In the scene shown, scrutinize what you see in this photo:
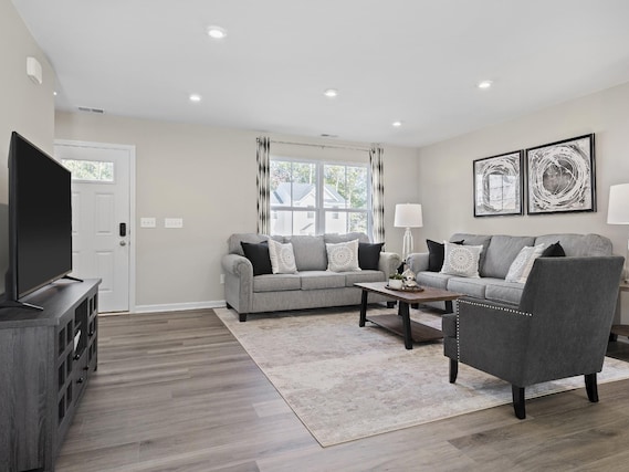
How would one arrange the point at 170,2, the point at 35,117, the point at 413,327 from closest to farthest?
1. the point at 170,2
2. the point at 35,117
3. the point at 413,327

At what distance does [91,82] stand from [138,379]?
2.80 metres

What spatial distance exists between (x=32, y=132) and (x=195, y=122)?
7.76ft

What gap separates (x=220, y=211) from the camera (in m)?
5.43

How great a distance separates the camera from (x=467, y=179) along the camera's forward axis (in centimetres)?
565

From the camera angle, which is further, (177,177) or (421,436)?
(177,177)

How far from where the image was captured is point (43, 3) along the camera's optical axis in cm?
253

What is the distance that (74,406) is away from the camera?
2.14 m

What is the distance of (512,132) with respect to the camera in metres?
4.92

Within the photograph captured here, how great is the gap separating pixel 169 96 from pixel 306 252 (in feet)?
8.23

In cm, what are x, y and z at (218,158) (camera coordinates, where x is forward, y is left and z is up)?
(543, 129, 104)

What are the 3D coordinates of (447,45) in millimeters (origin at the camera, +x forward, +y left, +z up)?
(2991, -1002, 1434)

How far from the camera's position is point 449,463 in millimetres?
1718

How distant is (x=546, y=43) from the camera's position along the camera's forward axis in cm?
290

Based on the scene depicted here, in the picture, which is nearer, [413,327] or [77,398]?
[77,398]

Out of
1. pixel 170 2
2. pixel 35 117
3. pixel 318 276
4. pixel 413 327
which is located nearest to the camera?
pixel 170 2

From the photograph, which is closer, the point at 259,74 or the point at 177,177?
the point at 259,74

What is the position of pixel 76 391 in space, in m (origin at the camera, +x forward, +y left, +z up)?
(2.21, 1.29, -0.85)

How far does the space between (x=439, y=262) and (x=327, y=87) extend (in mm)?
2615

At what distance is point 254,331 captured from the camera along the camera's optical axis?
13.4 ft

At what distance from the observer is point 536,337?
2.06m

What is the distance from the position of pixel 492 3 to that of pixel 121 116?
14.1 feet

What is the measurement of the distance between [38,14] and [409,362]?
11.5ft
